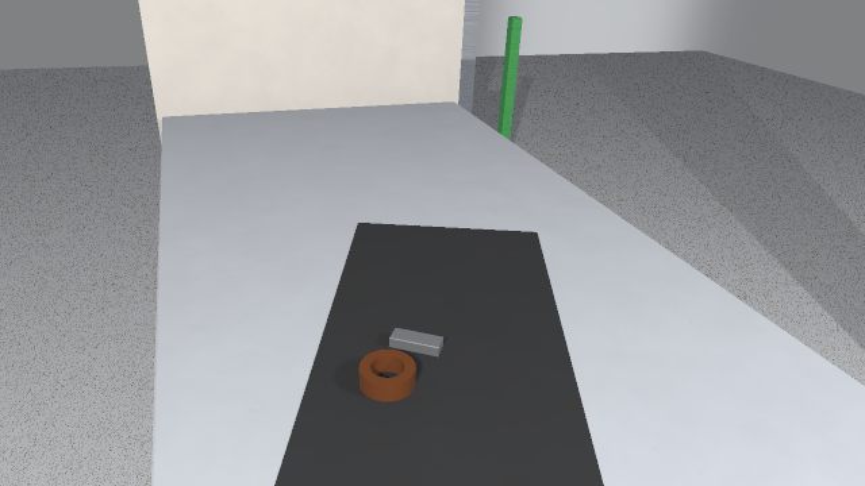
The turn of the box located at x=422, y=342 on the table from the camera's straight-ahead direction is 76 degrees.
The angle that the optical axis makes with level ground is 27 degrees.
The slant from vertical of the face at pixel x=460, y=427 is 90 degrees.
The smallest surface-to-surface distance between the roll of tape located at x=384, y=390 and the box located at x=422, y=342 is 26 millimetres.
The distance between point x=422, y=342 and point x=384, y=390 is 82 millimetres.
